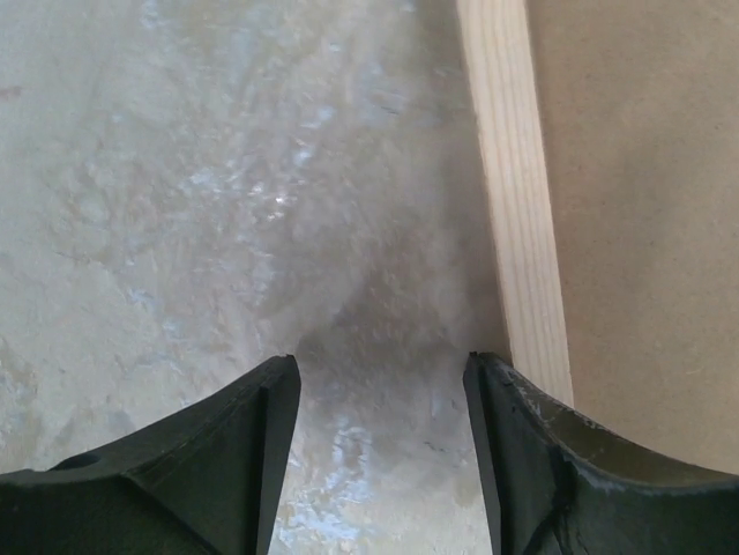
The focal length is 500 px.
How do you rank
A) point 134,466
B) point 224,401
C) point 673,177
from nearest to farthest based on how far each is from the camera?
point 134,466 → point 224,401 → point 673,177

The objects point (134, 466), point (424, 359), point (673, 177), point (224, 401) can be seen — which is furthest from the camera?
point (424, 359)

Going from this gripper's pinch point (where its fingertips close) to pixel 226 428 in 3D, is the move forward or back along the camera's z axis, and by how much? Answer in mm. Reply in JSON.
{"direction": "back", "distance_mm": 56}

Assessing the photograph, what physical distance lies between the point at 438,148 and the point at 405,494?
113mm

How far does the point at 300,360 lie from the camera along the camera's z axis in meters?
0.16

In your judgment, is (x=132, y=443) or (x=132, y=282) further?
(x=132, y=282)

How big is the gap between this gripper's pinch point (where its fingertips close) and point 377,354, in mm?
6

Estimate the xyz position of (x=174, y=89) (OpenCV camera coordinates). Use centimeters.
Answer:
(-5.3, -5.1, 14.1)

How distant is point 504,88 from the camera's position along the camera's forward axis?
123mm

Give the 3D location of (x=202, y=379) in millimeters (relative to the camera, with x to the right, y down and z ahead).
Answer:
(-54, 33, 166)

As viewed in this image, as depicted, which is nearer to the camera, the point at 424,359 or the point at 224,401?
the point at 224,401

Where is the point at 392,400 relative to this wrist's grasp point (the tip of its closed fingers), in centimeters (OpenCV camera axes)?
(0.2, 1.2, 0.9)

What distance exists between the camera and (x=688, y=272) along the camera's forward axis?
5.07 inches

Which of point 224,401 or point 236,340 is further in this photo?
point 236,340

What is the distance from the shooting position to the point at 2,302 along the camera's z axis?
0.17 meters

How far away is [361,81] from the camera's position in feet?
0.43

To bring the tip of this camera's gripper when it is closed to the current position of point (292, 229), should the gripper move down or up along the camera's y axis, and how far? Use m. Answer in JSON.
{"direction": "up", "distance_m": 0.040}

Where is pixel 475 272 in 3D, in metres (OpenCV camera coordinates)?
(0.031, -0.001, 0.141)

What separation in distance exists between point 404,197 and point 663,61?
0.07 m

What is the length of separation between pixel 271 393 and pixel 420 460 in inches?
2.63

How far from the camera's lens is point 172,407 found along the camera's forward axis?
171mm

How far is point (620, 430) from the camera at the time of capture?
0.484 ft

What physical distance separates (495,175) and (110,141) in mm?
110

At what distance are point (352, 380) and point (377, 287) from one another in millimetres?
32

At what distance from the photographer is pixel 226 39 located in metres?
0.14

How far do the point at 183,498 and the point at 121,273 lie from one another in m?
0.10

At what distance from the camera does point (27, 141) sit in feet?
0.50
